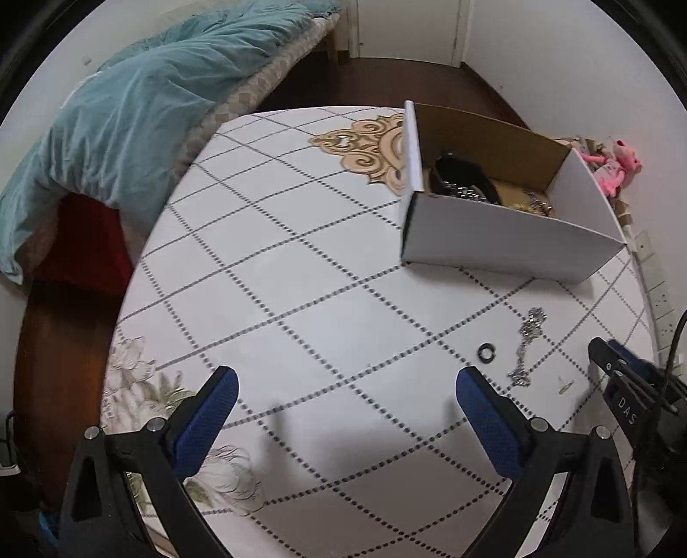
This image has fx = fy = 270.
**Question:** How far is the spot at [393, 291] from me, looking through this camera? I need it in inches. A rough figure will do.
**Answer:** Somewhere near 7 inches.

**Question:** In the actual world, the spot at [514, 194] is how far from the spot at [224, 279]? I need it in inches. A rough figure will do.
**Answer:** Around 11 inches.

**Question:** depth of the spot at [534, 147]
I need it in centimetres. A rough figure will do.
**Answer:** About 18 centimetres from the camera.

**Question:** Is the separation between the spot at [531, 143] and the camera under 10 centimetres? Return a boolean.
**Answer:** false

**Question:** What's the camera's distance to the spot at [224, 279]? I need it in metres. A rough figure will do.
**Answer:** Looks like 0.19 metres.

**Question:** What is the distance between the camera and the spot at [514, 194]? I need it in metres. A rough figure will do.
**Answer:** It's about 0.22 metres away.

